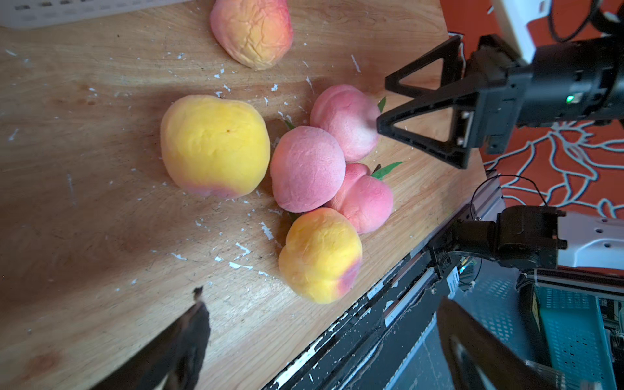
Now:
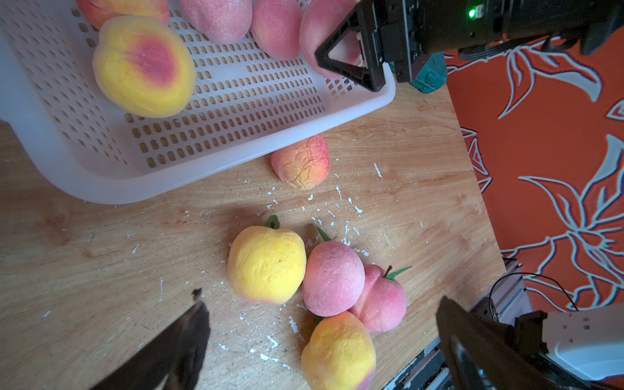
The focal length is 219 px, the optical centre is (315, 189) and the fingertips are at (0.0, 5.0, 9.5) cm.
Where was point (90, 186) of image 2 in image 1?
out of view
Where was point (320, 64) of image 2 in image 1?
out of view
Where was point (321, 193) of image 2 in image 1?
[288, 84]
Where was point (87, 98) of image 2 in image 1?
out of view
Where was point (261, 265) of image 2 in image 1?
[202, 135]
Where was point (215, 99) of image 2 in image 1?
out of view
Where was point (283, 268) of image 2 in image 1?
[235, 141]
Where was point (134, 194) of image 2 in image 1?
out of view
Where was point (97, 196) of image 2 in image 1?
out of view
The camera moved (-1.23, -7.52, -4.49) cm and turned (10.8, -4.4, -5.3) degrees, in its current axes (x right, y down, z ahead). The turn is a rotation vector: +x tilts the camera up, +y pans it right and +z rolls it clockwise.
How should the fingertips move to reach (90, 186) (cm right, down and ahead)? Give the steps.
Same point in image 1: out of view, so can't triangulate
Depth by eye ≈ 12.5 cm
Right of the camera = (x - centre x) · depth / focal length = (90 - 315) · 12.5 / 219 = -12.8 cm
Down from the camera = (y - centre y) · depth / focal length = (186 - 189) · 12.5 / 219 = -0.2 cm
Offset = (right, down, depth) - fingertips = (-12.8, -0.2, 12.5) - (0.0, 5.0, 9.5) = (-12.8, -5.2, 3.0) cm
Is that point where the fingertips would close? no
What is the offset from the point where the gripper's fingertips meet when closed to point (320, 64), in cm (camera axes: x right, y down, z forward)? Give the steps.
Same point in image 1: out of view, so can't triangulate
Depth by eye ≈ 23.4 cm
Right of the camera ≈ 0.5 cm
Down from the camera ≈ -12.5 cm
Offset = (right, down, depth) - fingertips = (0.5, -12.5, 23.4) - (0.0, 5.0, 9.5) = (0.5, -17.5, 13.9) cm
Is that point where the fingertips would close? no
